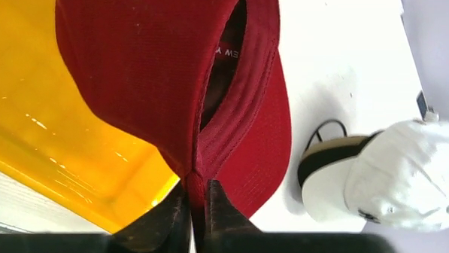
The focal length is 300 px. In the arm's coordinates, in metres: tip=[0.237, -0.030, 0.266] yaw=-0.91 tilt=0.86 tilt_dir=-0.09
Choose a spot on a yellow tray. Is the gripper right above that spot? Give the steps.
Yellow tray: pixel (39, 135)
Where the gripper would land: (76, 117)
Offset right in the picture ≈ -0.040 m
Offset up in the picture ≈ -0.014 m
Picture right, in the arm's axes = (cos(yaw), sin(yaw)) = (cos(-0.91), sin(-0.91)) = (0.614, -0.790)
Picture up, in the arm's axes = (-sin(yaw), cos(yaw)) = (0.790, 0.614)
Move = offset right × picture right + offset up × picture up = -0.040 × (0.614, -0.790) + (-0.014) × (0.790, 0.614) = (-0.036, 0.023) m
New position = tip + move = (0.237, -0.030) + (-0.036, 0.023) = (0.201, -0.007) m
Length of the move = √((-0.036)² + 0.023²) = 0.043 m
Lined up (within 0.02 m)? 0.043 ≥ 0.02, so no
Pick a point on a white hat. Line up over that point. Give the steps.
White hat: pixel (393, 178)
Where the gripper would land: (76, 117)
Offset right in the picture ≈ 0.376 m
Offset up in the picture ≈ -0.103 m
Picture right, in the arm's axes = (cos(yaw), sin(yaw)) = (cos(-0.91), sin(-0.91)) = (0.614, -0.790)
Picture up, in the arm's axes = (-sin(yaw), cos(yaw)) = (0.790, 0.614)
Move = offset right × picture right + offset up × picture up = 0.376 × (0.614, -0.790) + (-0.103) × (0.790, 0.614) = (0.149, -0.360) m
New position = tip + move = (0.237, -0.030) + (0.149, -0.360) = (0.386, -0.390) m
Length of the move = √(0.149² + (-0.360)²) = 0.390 m
Lined up already (within 0.02 m)? 0.390 ≥ 0.02, so no
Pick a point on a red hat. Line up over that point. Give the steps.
Red hat: pixel (139, 31)
Where the gripper would land: (76, 117)
Offset right in the picture ≈ -0.026 m (measured in the arm's xy plane; from this camera angle, the point appears right of the landing spot)
Offset up in the picture ≈ 0.072 m
Picture right, in the arm's axes = (cos(yaw), sin(yaw)) = (cos(-0.91), sin(-0.91)) = (0.614, -0.790)
Picture up, in the arm's axes = (-sin(yaw), cos(yaw)) = (0.790, 0.614)
Move = offset right × picture right + offset up × picture up = -0.026 × (0.614, -0.790) + 0.072 × (0.790, 0.614) = (0.041, 0.065) m
New position = tip + move = (0.237, -0.030) + (0.041, 0.065) = (0.278, 0.035) m
Length of the move = √(0.041² + 0.065²) = 0.077 m
Lined up already (within 0.02 m)? 0.077 ≥ 0.02, so no
